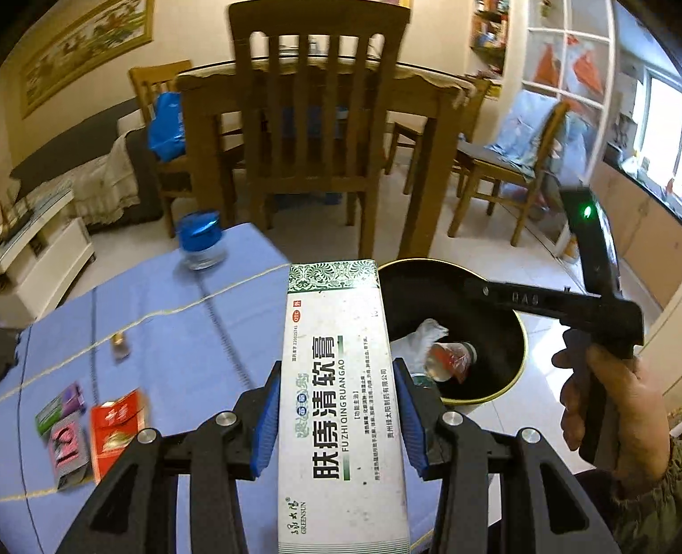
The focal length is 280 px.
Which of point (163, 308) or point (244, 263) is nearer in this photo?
point (163, 308)

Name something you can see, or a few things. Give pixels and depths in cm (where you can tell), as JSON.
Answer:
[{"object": "black bin", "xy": [491, 384]}, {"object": "pink packet", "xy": [68, 446]}, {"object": "blue lid", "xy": [200, 239], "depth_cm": 30.4}, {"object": "green-and-purple packet", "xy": [59, 406]}, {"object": "red packet", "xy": [114, 427]}, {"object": "long white-and-green ointment box", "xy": [342, 419], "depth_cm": 9.6}]

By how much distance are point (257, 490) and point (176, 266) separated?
301mm

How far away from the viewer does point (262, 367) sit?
22.9 cm

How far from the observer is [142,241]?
1215 mm

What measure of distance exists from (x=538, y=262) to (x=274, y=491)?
5.307 ft

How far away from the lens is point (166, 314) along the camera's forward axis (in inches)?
10.46

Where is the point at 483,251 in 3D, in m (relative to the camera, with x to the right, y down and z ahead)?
(0.721, -0.141, 1.258)

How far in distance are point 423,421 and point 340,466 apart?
0.115ft

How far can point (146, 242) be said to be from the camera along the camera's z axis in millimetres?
1199

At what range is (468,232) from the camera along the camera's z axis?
54.65 inches

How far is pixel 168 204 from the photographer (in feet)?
3.77

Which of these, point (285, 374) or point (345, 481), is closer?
point (345, 481)

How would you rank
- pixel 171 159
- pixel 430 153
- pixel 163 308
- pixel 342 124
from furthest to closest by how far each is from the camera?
pixel 171 159 → pixel 430 153 → pixel 342 124 → pixel 163 308

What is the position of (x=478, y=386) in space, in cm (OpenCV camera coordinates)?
(20.7, 15.9, 34.9)

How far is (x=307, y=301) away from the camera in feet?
0.46

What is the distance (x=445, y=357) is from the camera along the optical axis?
391 millimetres

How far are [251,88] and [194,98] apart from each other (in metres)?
0.17
